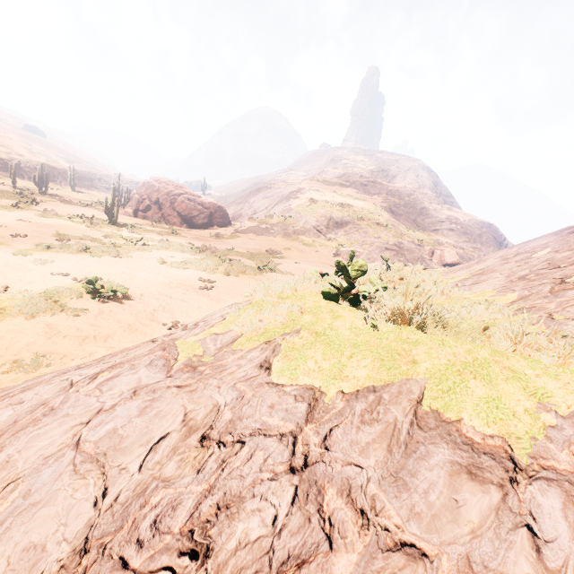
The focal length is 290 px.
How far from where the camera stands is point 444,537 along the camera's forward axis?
107 cm

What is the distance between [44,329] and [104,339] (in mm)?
1338

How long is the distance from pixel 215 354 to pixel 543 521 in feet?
6.36

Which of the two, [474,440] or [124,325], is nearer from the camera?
[474,440]

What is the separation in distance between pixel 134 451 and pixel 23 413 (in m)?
1.21

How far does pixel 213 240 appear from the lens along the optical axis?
83.9 feet

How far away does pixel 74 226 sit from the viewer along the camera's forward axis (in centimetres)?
1888

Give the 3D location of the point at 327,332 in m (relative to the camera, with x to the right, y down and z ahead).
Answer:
(0.28, 0.31, 1.99)

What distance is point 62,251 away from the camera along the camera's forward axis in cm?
1257

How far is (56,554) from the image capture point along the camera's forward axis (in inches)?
54.3

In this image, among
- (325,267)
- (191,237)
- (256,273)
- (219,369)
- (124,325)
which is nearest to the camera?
(219,369)

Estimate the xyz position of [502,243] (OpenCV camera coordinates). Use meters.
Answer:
(43.12, -8.70, 57.38)

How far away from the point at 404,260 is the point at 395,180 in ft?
125

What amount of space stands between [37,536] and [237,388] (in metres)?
1.19

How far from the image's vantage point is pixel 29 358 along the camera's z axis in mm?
5184

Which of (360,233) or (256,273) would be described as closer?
(256,273)

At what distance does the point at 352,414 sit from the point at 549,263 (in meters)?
5.18

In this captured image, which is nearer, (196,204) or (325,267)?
(325,267)

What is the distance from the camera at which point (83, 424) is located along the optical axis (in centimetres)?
193

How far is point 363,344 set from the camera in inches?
70.9

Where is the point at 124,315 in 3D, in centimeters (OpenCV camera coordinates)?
(-443, 77, 782)

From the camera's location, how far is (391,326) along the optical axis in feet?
6.27

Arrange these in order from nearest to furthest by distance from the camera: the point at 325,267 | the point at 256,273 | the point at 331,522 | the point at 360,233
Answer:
the point at 331,522 < the point at 256,273 < the point at 325,267 < the point at 360,233
